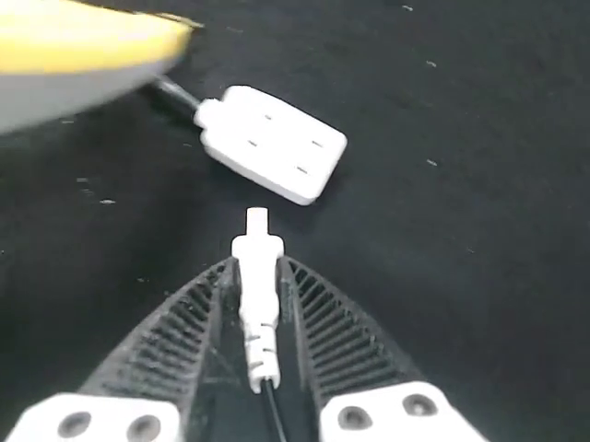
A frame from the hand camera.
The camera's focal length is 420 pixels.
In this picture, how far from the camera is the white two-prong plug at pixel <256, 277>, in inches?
Approximately 4.9 in
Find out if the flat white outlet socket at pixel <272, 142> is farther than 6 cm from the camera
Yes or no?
Yes
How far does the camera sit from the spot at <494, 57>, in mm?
Approximately 183 mm
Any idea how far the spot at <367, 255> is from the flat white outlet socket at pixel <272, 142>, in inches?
Approximately 2.4 in
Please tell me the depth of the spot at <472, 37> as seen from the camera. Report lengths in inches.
Approximately 7.3 in
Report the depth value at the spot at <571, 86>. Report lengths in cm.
Approximately 18.3 cm
